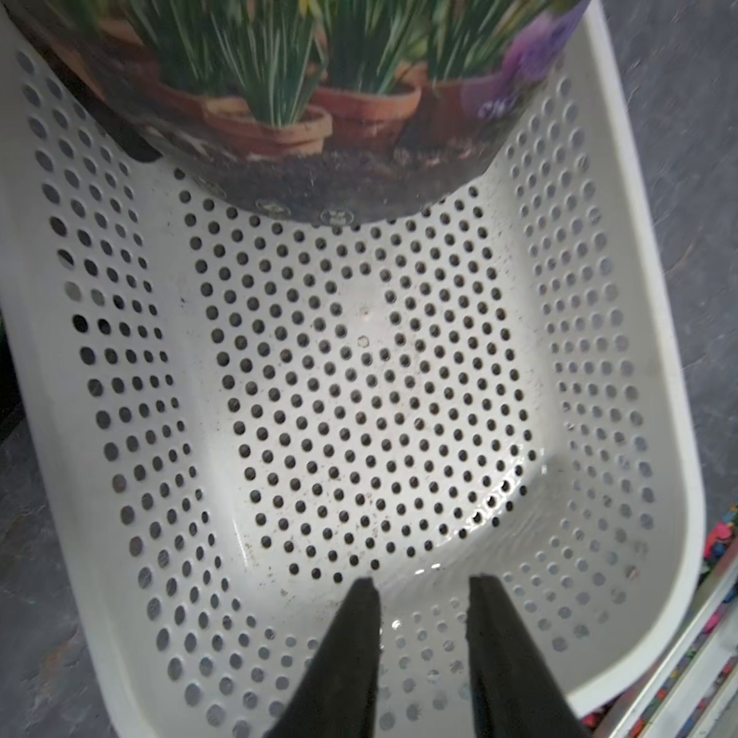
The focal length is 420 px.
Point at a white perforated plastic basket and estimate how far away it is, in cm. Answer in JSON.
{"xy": [399, 403], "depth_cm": 24.0}
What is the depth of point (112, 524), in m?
0.147
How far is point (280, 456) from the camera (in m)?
0.228
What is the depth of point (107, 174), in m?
0.192
